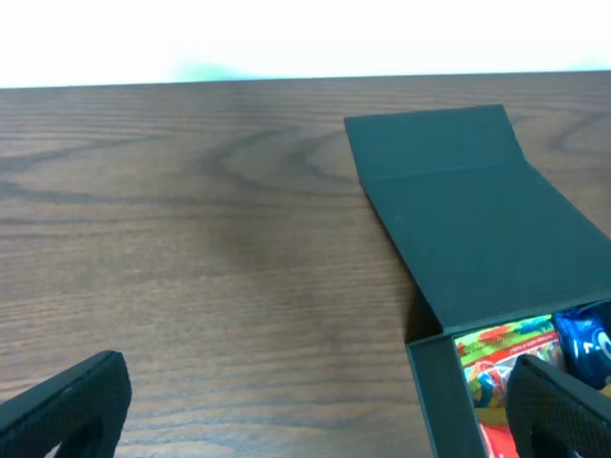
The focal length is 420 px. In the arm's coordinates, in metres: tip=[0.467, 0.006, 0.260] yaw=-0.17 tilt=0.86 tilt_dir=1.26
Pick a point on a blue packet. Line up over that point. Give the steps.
Blue packet: pixel (596, 367)
Spot straight below the gripper: (258, 393)
Offset right in the image: about 0.283 m
Offset up in the image: about 0.022 m
Image right, in the arm's axes = (cos(yaw), sin(yaw)) = (cos(-0.17), sin(-0.17)) = (0.986, -0.169)
Image up, in the arm's axes = (-sin(yaw), cos(yaw)) = (0.169, 0.986)
Move = offset right * image right + offset up * image up = 0.283 * (0.986, -0.169) + 0.022 * (0.169, 0.986) = (0.283, -0.026) m
New position = tip + move = (0.467, 0.006) + (0.283, -0.026) = (0.750, -0.020) m
Distance to move = sqrt(0.283^2 + (-0.026)^2) = 0.284 m
Already lined up (within 0.02 m)? 0.284 >= 0.02, so no
